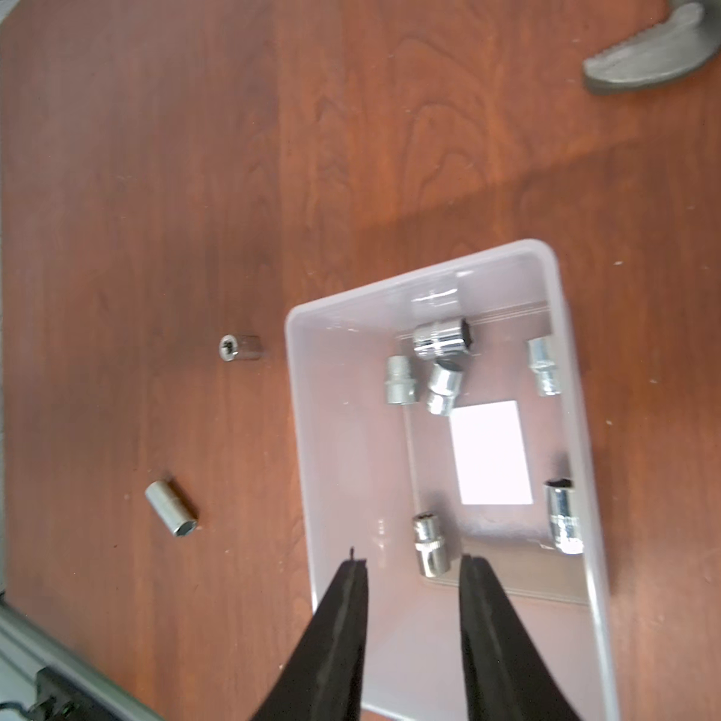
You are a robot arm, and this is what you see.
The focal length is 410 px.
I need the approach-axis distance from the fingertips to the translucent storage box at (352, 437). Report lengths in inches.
about 3.6 in

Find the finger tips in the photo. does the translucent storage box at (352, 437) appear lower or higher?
higher

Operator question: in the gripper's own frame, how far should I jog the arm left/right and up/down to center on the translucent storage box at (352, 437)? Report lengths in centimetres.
left by 3.1 cm, then down by 3.0 cm

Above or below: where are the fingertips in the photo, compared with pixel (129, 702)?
above

